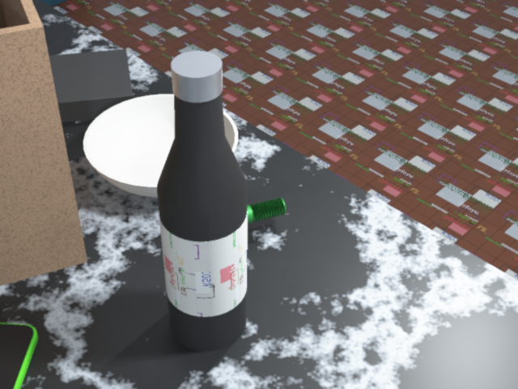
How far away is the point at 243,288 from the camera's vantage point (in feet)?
1.836

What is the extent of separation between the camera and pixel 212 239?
0.504 meters

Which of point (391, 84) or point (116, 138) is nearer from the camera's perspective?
point (116, 138)

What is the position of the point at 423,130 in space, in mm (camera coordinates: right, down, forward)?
(486, -188, 2269)

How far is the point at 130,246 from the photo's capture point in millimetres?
662

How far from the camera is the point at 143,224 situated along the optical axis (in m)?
0.684

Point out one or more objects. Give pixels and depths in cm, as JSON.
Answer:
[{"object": "bottle", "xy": [202, 212], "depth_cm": 48.8}]

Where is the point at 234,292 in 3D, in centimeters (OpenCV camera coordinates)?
(-1.8, 7.0, 54.9)

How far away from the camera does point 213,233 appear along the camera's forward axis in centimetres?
50.0

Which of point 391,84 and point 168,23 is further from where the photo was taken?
point 168,23

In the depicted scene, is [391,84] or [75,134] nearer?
[75,134]

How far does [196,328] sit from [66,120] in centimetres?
32.9

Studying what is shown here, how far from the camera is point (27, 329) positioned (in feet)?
1.909

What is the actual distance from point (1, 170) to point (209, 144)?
180mm

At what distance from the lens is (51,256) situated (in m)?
0.628

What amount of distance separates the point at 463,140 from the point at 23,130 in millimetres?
1857

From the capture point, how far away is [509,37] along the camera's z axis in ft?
8.844

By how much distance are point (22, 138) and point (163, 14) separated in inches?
91.54
